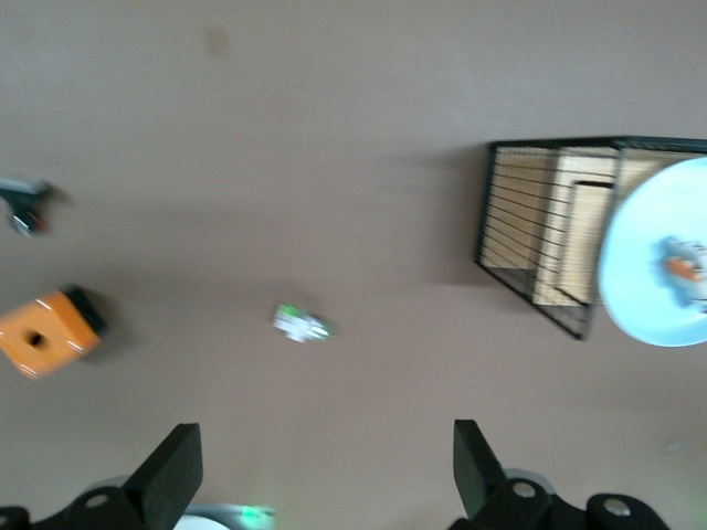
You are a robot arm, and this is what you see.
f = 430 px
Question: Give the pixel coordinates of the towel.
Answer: no towel in this image

